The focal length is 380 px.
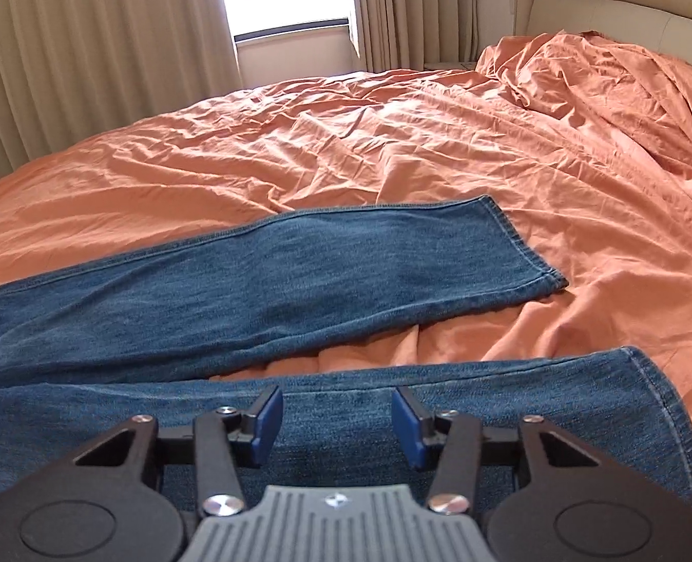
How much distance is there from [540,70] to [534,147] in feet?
1.38

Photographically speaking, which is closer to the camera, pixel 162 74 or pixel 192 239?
pixel 192 239

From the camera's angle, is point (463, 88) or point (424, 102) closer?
point (424, 102)

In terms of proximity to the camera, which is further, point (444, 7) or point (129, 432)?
point (444, 7)

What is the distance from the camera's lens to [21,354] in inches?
11.89

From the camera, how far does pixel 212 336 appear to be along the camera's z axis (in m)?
0.31

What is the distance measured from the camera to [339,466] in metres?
0.19

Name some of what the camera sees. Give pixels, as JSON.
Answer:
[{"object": "beige headboard", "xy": [651, 19]}, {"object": "orange sheet", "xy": [394, 137]}]

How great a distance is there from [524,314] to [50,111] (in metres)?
2.01

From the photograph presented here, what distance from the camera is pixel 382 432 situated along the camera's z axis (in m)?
0.20

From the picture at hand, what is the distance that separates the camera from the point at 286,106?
83.3 cm

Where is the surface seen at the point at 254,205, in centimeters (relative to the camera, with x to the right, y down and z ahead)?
(-11.3, -9.5, 46.5)

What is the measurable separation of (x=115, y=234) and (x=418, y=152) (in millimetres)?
457

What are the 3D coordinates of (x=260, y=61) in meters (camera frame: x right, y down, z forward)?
(-0.405, -1.066, 1.606)

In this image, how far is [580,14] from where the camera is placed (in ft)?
2.97

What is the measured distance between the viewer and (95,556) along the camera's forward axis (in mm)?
35

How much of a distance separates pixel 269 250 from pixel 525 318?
0.25 m

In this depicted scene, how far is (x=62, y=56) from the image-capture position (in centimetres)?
115.0
